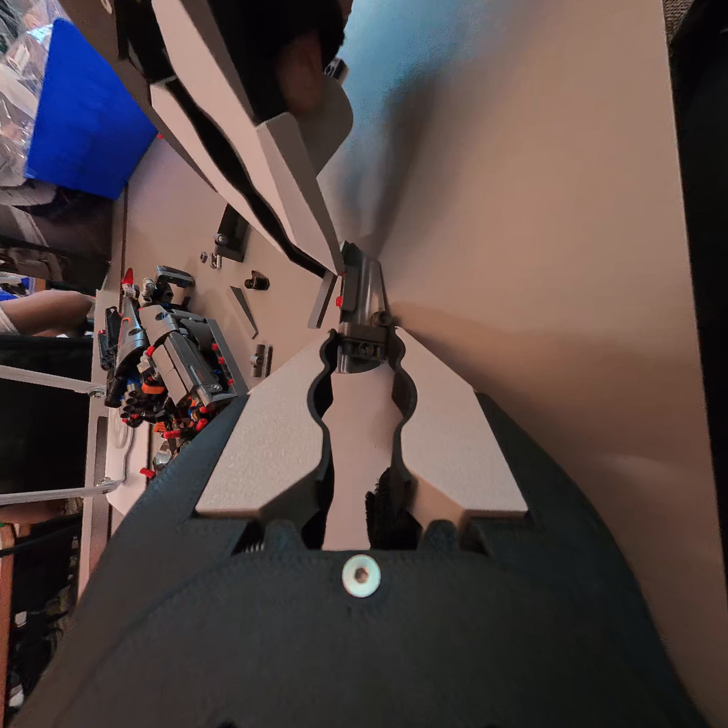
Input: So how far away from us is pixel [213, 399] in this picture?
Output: 8.2 inches
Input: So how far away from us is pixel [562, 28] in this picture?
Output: 4.5 inches
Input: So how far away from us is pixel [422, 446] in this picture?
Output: 3.0 inches
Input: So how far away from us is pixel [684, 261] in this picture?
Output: 3.6 inches
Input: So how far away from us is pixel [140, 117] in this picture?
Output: 14.6 inches
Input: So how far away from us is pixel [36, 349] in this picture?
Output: 31.7 inches
